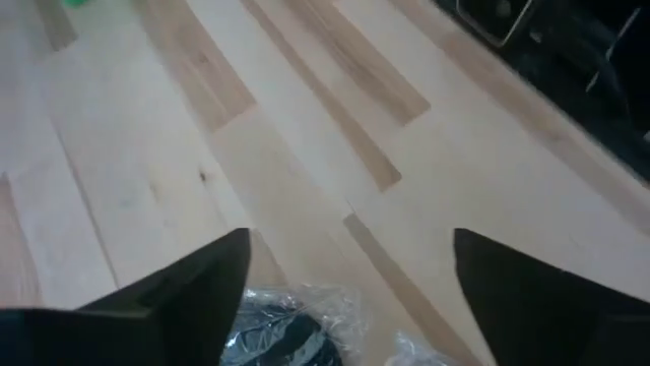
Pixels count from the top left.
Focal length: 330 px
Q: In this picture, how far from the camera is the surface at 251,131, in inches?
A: 8.4 in
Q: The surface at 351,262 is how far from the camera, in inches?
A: 7.1 in
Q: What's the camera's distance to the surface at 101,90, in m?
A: 0.243 m
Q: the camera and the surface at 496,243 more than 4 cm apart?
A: Yes
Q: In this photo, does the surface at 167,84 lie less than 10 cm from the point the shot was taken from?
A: No
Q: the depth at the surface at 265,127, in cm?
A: 21.4 cm
